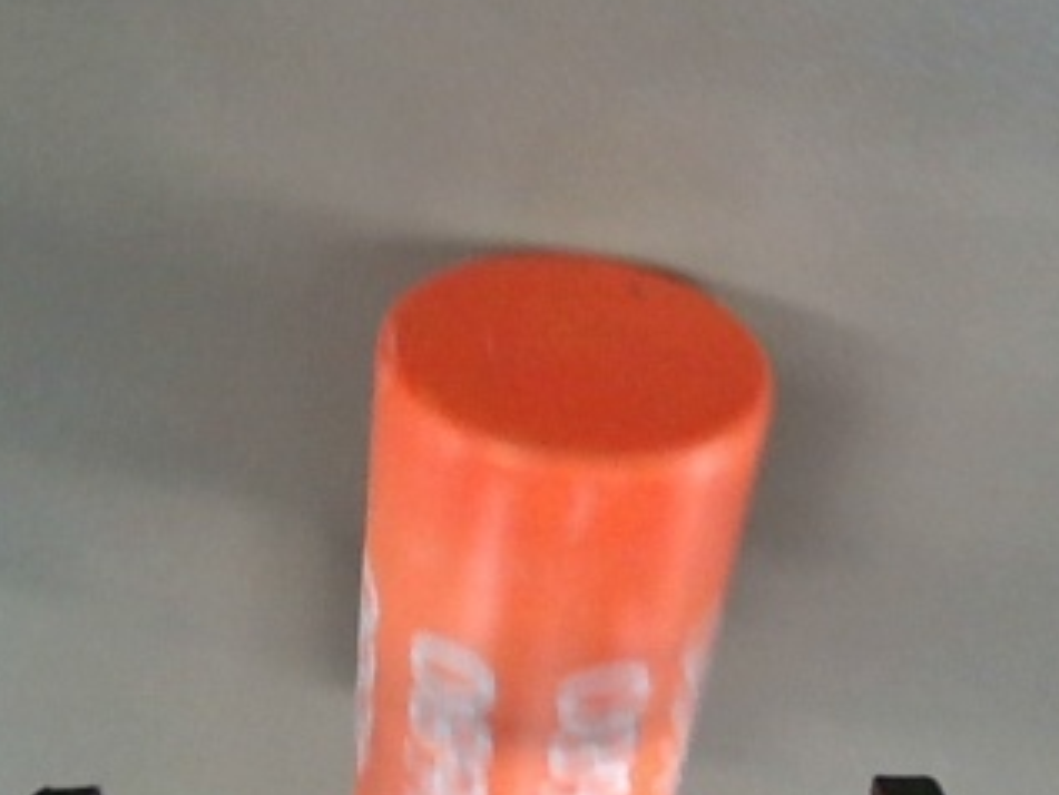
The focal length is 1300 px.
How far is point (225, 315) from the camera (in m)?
0.177
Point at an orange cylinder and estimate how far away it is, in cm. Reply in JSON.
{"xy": [572, 405], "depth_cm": 14.4}
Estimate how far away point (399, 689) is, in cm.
16.1
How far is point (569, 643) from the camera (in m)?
0.148
